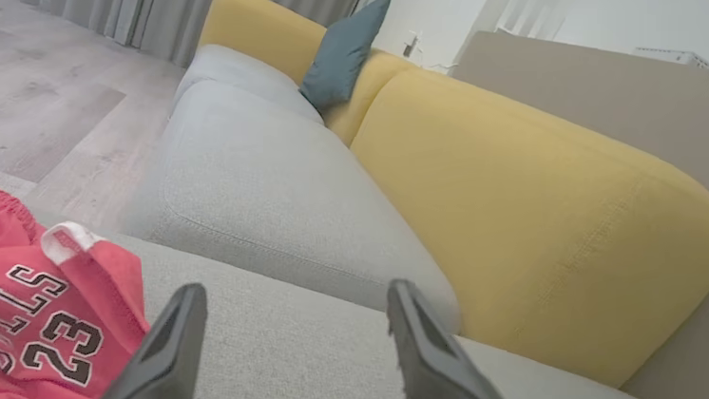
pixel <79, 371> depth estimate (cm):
19.5
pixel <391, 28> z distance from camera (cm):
281.1
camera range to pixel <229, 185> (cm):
72.0
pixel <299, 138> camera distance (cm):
123.6
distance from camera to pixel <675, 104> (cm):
107.4
